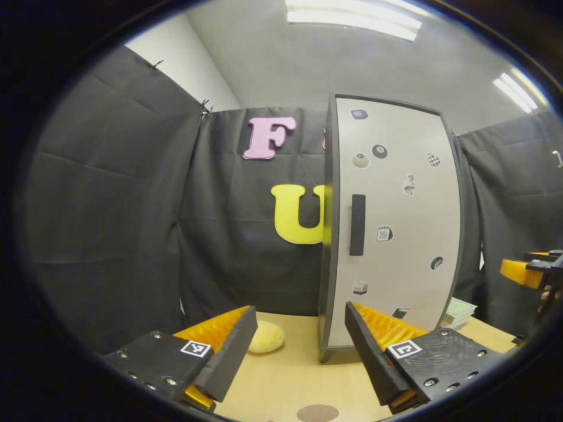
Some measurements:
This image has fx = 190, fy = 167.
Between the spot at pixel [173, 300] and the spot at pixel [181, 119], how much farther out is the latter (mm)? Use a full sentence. The depth offset of the spot at pixel [181, 119] relative to the spot at pixel [173, 300] is 159mm.
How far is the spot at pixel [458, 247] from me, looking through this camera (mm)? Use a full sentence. From the viewpoint of this photo, the spot at pixel [458, 247] is 321mm away.
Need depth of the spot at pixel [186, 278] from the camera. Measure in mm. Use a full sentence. Looking through the camera, the spot at pixel [186, 278] is about 882mm away.
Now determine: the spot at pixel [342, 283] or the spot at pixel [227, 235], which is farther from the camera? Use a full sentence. Of the two, the spot at pixel [342, 283] and the spot at pixel [227, 235], the farther is the spot at pixel [227, 235].
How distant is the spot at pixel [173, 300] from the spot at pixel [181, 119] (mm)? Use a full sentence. Measured point to point, the spot at pixel [181, 119] and the spot at pixel [173, 300] are 1151mm apart.
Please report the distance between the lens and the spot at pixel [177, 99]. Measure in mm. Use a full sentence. The camera depth at the spot at pixel [177, 99] is 831mm.
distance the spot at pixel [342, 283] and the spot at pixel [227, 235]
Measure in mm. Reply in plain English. Straight-line distance, the spot at pixel [342, 283] to the spot at pixel [227, 235]: 665mm.
